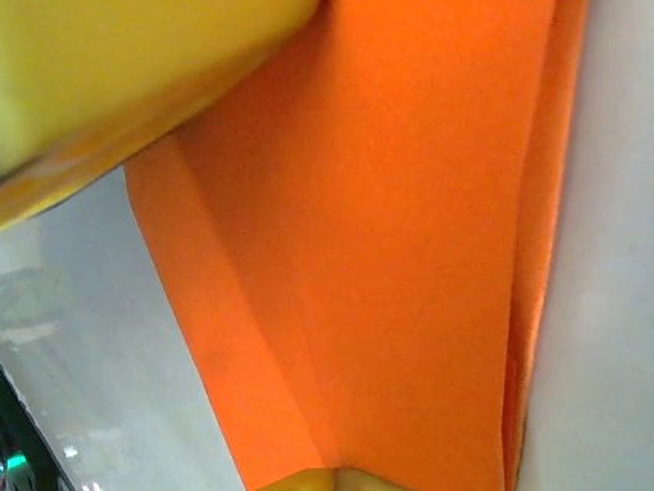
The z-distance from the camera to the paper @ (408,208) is 7.1 cm.
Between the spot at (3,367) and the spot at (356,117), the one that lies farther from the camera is the spot at (3,367).
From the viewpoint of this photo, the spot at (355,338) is 8.3 cm away.
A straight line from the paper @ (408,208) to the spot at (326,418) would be 3.9 cm long.
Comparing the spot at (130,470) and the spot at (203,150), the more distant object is the spot at (130,470).
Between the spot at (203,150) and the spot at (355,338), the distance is 4.1 cm.
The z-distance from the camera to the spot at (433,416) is 7.4 cm.
